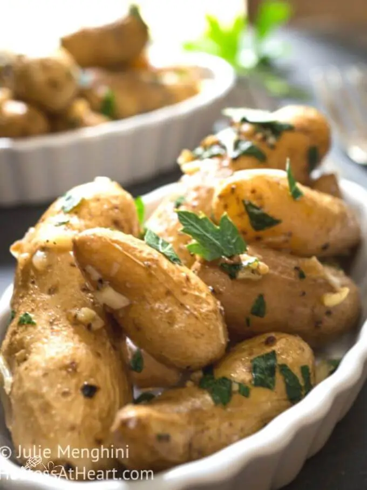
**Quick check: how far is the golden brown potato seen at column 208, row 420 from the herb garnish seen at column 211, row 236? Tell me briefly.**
Estimated: 7.0 centimetres.

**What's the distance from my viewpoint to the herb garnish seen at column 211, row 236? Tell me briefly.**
Estimated at 33.7 centimetres.

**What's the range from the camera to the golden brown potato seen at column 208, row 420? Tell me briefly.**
Estimated at 29.0 centimetres.

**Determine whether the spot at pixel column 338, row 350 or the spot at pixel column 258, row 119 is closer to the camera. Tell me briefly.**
Closer: the spot at pixel column 338, row 350

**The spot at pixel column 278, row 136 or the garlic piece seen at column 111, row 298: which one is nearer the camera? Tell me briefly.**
It's the garlic piece seen at column 111, row 298.

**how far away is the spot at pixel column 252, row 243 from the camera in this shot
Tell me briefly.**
The camera is 35.0 centimetres from the spot at pixel column 252, row 243.

